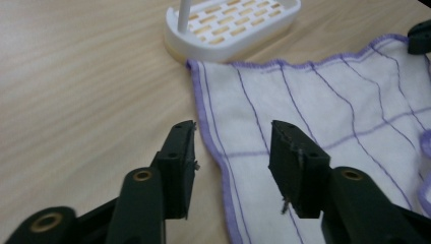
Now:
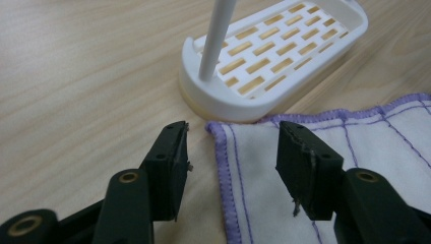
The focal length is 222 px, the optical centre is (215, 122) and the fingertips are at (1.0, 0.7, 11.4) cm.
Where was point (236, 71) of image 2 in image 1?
[204, 33]
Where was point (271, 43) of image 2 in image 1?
[231, 17]
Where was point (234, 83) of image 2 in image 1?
[203, 41]
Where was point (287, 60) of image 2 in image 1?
[242, 28]
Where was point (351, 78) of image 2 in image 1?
[291, 44]
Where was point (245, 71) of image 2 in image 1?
[211, 33]
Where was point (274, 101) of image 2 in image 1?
[230, 47]
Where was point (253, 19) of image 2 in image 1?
[218, 1]
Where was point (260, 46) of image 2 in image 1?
[223, 18]
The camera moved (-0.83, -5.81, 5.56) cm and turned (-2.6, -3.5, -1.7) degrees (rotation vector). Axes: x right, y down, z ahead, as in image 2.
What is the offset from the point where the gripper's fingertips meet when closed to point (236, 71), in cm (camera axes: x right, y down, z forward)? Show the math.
In image 1: (204, 33)
Lens distortion: small
Without the rotation = (204, 33) rotated by (2.6, 3.5, 1.7) degrees = (220, 21)
Parallax in y = 21 - 71 = -50 px
Pixels from centre = 21 - 122 = -101 px
Depth = (focal length * move down - pixels from centre * move ahead) / parallax = (222 * (-5.81) - (-101) * 5.56) / (-50) = (-1289.82 - (-561.56)) / (-50) = -728.26 / (-50) = 14.6 cm
Right of the camera = (x - centre x) * depth / focal length = (236 - 215) * 14.6 / 222 = 1.4 cm
Down from the camera = (y - centre y) * depth / focal length = (71 - 122) * 14.6 / 222 = -3.4 cm
Offset = (right, down, depth) - fingertips = (1.4, -3.4, 14.6) - (1.0, 0.7, 11.4) = (0.4, -4.1, 3.2) cm
If I closed now, would that point be between the fingertips? no
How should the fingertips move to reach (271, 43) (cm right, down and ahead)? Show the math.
In image 1: (231, 17)
Lens distortion: small
Without the rotation = (231, 17) rotated by (2.6, 3.5, 1.7) degrees = (249, 4)
Parallax in y = 4 - 43 = -39 px
Pixels from centre = 4 - 122 = -118 px
Depth = (focal length * move down - pixels from centre * move ahead) / parallax = (222 * (-5.81) - (-118) * 5.56) / (-39) = (-1289.82 - (-656.08)) / (-39) = -633.74 / (-39) = 16.2 cm
Right of the camera = (x - centre x) * depth / focal length = (271 - 215) * 16.2 / 222 = 4.1 cm
Down from the camera = (y - centre y) * depth / focal length = (43 - 122) * 16.2 / 222 = -5.8 cm
Offset = (right, down, depth) - fingertips = (4.1, -5.8, 16.2) - (1.0, 0.7, 11.4) = (3.1, -6.5, 4.8) cm
If I closed now, would that point be between the fingertips? no
